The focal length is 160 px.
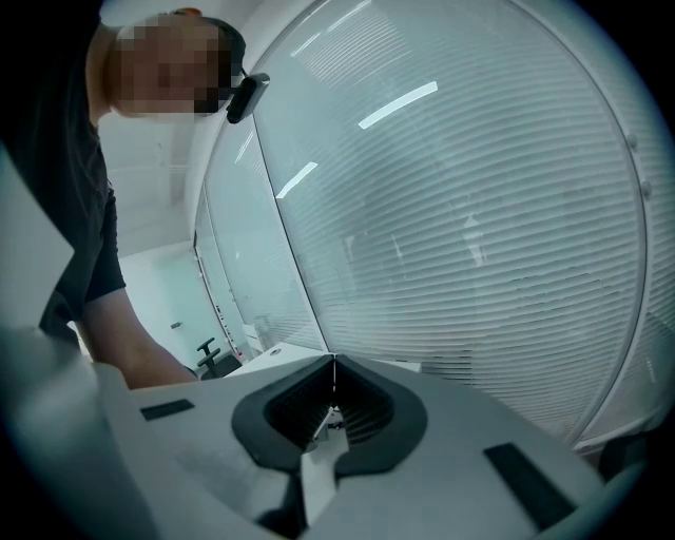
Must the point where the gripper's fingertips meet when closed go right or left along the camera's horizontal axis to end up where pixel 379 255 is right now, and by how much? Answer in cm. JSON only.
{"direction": "right", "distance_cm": 11.1}

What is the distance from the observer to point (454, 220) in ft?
0.906

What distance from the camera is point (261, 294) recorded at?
84.7 centimetres

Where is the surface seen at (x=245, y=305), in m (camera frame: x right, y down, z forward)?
(-0.686, 0.246, 1.067)

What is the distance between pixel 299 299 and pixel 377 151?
1.879 feet

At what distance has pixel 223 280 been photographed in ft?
4.140

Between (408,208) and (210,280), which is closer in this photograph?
(408,208)

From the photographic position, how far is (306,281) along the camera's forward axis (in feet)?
1.934

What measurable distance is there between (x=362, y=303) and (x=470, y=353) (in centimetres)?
33.0

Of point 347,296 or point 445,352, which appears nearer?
point 445,352

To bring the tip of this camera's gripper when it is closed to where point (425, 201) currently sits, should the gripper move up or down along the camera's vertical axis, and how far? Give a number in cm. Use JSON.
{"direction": "up", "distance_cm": 20.2}

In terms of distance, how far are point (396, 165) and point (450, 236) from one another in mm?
199

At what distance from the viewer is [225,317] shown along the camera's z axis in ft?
5.494

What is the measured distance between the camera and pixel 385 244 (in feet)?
1.252

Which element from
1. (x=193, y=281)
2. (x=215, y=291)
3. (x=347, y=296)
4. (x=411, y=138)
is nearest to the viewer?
(x=411, y=138)

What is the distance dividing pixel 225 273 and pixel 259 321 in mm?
567

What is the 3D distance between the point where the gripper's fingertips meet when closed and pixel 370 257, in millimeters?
335

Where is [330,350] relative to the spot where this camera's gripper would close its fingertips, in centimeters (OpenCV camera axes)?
(-2.5, 27.1, 51.0)

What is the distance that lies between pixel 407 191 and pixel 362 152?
0.156 m

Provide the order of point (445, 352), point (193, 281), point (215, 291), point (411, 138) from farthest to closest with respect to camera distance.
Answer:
point (193, 281)
point (215, 291)
point (445, 352)
point (411, 138)

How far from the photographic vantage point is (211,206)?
1.077m

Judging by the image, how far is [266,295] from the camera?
0.812m

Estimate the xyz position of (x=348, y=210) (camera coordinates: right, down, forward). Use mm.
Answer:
(28, -167, 415)

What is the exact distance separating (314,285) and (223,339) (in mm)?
2823

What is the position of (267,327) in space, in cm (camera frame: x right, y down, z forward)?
(-44.6, 34.9, 92.6)

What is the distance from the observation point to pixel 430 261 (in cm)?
32.7

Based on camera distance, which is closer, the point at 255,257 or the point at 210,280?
the point at 255,257
